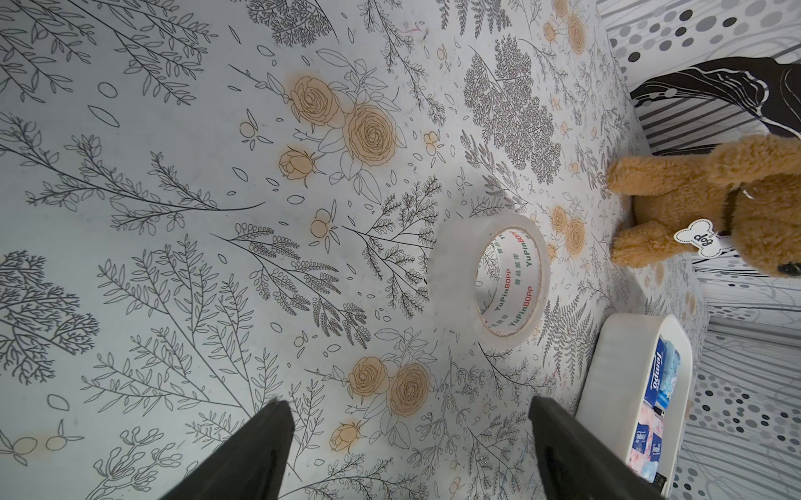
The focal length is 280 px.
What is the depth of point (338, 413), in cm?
19.3
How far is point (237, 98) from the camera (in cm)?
15.4
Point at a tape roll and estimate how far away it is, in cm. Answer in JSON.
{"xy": [521, 254], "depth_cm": 24.7}
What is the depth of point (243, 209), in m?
0.158
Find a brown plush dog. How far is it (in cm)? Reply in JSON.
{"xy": [732, 178], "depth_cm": 27.2}
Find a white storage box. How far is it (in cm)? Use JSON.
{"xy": [613, 394], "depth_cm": 33.4}
